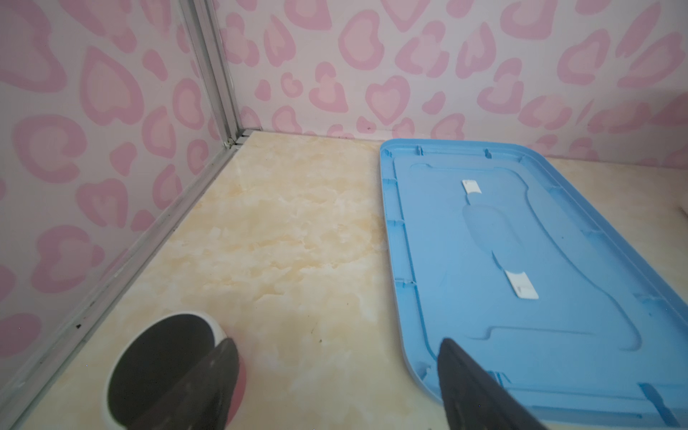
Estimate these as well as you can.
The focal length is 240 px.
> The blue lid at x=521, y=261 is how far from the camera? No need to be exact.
~24 cm.
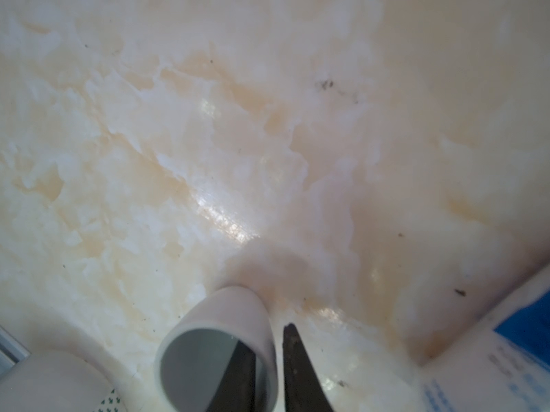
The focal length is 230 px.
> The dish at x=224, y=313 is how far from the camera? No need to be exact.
~8 cm.
